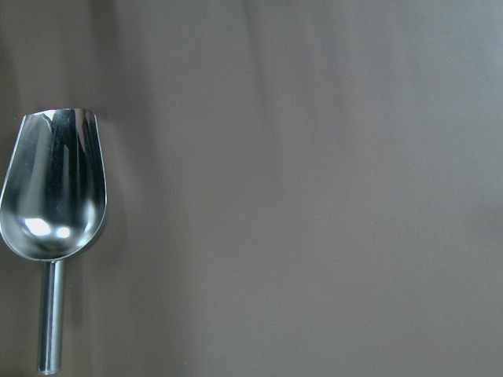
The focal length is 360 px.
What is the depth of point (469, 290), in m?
0.361
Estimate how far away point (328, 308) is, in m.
0.362
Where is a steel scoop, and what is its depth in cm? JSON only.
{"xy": [56, 189], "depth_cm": 33.8}
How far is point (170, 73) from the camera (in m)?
0.364
